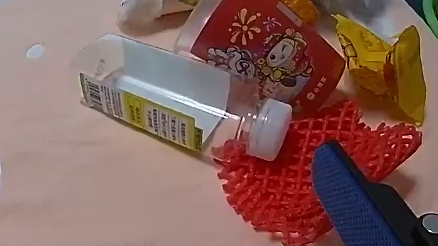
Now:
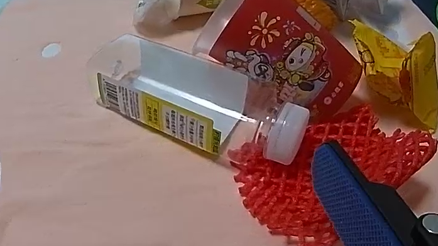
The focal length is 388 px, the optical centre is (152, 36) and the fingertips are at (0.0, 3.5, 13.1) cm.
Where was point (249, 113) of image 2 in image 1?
[232, 110]
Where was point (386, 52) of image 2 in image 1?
[369, 46]
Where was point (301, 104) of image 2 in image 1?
[283, 100]
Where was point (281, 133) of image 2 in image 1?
[264, 129]
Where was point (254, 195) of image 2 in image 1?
[238, 192]
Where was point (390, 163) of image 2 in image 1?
[372, 156]
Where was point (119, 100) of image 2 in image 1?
[102, 100]
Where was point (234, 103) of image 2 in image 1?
[217, 100]
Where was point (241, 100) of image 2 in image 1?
[224, 97]
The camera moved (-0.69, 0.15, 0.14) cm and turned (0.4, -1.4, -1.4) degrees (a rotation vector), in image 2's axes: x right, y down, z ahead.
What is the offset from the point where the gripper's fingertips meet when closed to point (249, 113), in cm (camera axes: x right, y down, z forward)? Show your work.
Match in image 1: (232, 110)
Lens distortion: small
With the camera's turn undone = (232, 110) rotated by (-0.4, 1.4, 1.4) degrees = (240, 115)
Shift in x = 240 − 249 = -9 px, too small to triangulate
Depth ≈ 28.9 cm
Right of the camera ≈ 7.5 cm
Down from the camera ≈ 6.0 cm
Offset = (right, down, depth) − fingertips = (7.5, 6.0, 28.9) − (0.0, 3.5, 13.1) = (7.5, 2.5, 15.8) cm
Between the fingers? no
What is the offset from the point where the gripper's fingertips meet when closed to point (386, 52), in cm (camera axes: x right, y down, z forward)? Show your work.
Match in image 1: (369, 46)
Lens distortion: too large to triangulate
Depth ≈ 26.7 cm
Right of the camera ≈ 18.5 cm
Down from the camera ≈ 1.3 cm
Offset = (right, down, depth) − fingertips = (18.5, 1.3, 26.7) − (0.0, 3.5, 13.1) = (18.5, -2.2, 13.6) cm
Between the fingers? no
